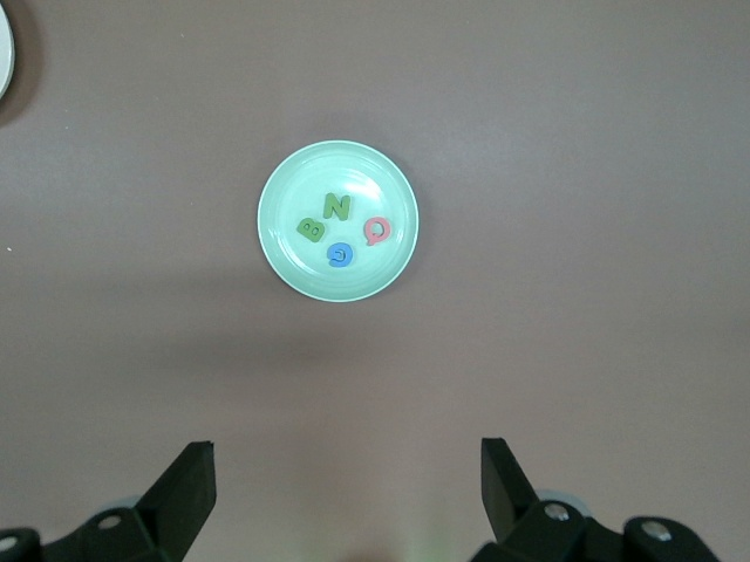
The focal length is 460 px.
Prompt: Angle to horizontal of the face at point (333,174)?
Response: ~2°

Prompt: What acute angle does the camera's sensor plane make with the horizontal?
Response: ~9°

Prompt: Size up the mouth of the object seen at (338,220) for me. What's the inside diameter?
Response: ~18.6 centimeters

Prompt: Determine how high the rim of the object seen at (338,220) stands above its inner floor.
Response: ~2.1 centimeters

